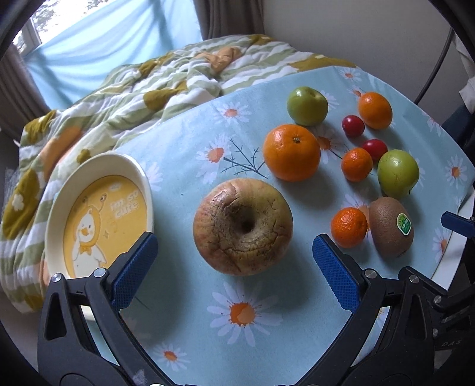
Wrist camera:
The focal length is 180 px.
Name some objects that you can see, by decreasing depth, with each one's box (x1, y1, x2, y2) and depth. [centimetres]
- red cherry tomato: [342, 115, 365, 137]; 19.2 cm
- green apple: [287, 86, 329, 126]; 18.8 cm
- large orange: [358, 92, 392, 129]; 18.3 cm
- red cherry tomato: [361, 139, 388, 162]; 16.9 cm
- large orange: [341, 148, 373, 182]; 15.4 cm
- large orange: [262, 124, 320, 182]; 15.3 cm
- large orange: [330, 207, 368, 248]; 12.6 cm
- wrinkled brown apple: [193, 178, 293, 276]; 11.3 cm

